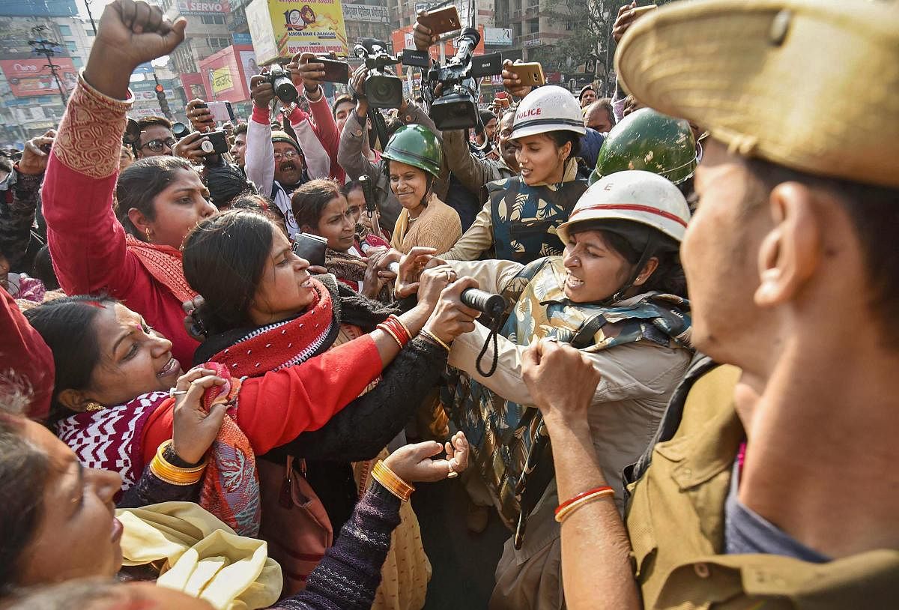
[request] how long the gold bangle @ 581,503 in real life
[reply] I'd say 7.9cm.
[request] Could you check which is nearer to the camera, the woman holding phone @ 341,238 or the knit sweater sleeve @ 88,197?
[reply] That's the knit sweater sleeve.
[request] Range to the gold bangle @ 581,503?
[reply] I'd estimate 65.5cm.
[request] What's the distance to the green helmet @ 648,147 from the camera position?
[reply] Looks like 123.4cm.
